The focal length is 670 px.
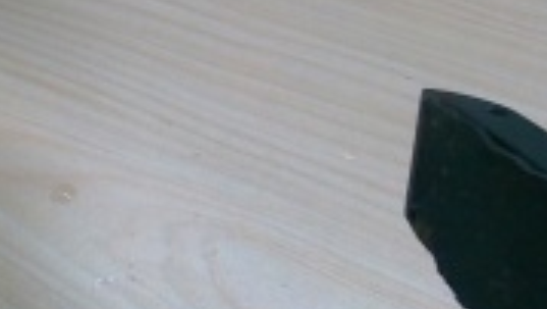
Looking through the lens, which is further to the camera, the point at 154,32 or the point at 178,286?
the point at 154,32

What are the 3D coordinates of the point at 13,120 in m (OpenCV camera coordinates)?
(-0.097, -0.012, 0.238)

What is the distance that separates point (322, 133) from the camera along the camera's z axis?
25.7 centimetres

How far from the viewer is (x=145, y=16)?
291 millimetres

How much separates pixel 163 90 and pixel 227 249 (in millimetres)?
76

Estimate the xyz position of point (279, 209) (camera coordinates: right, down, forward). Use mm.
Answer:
(1, 18, 230)

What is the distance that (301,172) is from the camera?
24.2cm

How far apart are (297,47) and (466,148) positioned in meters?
0.202

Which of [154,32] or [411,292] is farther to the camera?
[154,32]

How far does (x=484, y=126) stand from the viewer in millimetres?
91

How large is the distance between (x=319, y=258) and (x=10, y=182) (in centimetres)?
10.5

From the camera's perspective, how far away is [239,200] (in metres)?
0.230

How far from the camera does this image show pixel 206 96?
0.858 feet

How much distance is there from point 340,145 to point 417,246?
1.80 inches

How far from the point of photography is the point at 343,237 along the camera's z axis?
22.7cm

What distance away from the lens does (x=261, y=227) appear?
0.734 feet

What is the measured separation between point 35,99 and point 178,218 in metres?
0.078

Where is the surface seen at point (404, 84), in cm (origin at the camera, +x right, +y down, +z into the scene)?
(5.1, -2.9, 28.2)

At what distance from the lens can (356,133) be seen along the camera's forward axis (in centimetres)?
25.9

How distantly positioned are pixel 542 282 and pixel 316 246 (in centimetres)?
14.3
